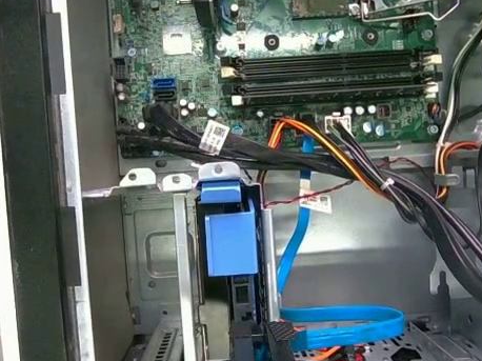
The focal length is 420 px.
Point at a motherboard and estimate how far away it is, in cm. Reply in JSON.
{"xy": [242, 31], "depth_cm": 31.4}
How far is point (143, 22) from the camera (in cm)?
31.2
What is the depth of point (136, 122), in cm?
31.2
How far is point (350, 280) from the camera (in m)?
0.34
